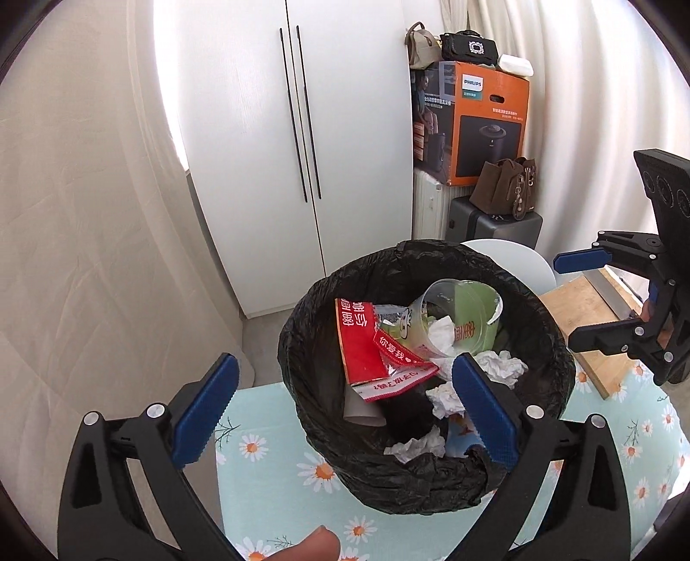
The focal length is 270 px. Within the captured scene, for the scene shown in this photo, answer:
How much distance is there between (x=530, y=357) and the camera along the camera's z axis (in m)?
0.211

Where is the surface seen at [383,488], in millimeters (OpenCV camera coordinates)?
(21, 110, 108)

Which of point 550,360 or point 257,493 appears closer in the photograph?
point 550,360

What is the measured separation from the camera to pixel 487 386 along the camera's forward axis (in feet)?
0.267

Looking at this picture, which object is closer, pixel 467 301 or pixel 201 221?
pixel 467 301

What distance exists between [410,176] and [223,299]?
3.530ft

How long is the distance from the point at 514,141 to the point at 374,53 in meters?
0.719

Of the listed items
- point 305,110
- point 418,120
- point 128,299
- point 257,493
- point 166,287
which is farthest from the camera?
point 418,120

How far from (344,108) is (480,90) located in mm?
558

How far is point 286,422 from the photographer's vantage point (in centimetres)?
32.2

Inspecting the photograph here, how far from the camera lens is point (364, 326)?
274 millimetres

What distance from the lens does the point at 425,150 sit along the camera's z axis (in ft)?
3.512

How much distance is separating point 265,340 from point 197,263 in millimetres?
627

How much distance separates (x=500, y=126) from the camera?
83.1 cm

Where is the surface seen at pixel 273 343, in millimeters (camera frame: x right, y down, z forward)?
(-379, 335, 1356)

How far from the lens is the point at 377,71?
0.853 metres

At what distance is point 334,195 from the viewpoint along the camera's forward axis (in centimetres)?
116.7

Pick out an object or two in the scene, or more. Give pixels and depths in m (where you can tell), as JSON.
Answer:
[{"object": "bamboo board", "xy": [582, 315]}, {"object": "bin", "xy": [534, 328], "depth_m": 0.209}]
